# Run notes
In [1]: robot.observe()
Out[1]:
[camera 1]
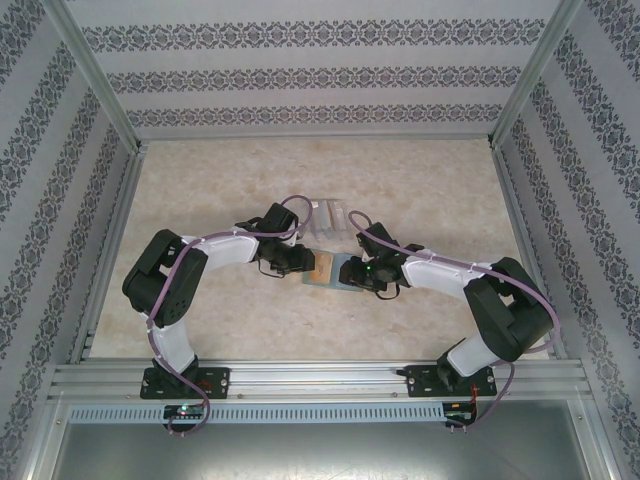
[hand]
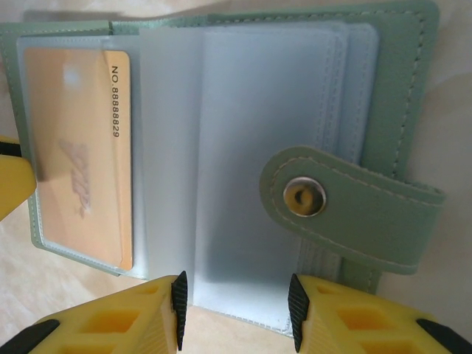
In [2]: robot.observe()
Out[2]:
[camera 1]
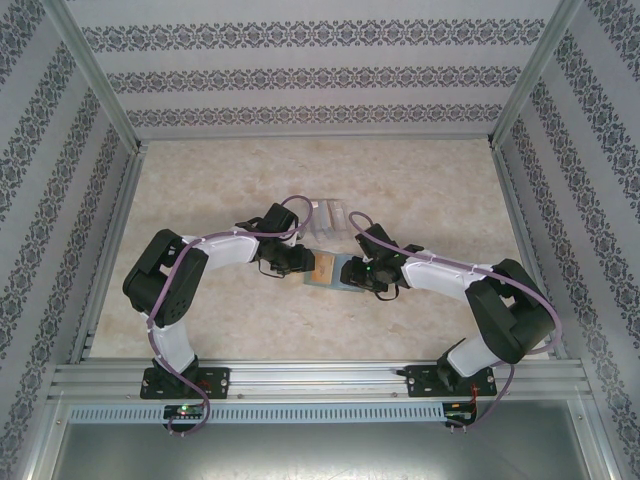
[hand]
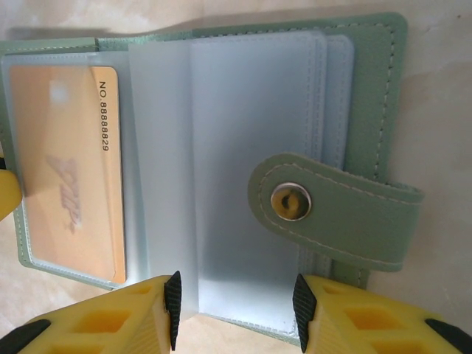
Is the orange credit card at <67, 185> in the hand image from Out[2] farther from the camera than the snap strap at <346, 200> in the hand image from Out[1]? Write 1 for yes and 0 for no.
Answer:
1
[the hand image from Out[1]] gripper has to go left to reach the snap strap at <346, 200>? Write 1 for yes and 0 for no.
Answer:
0
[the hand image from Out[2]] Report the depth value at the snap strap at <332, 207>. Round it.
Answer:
approx. 3 in
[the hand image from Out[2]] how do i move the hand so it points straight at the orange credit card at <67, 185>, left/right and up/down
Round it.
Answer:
left by 3 in, then up by 1 in
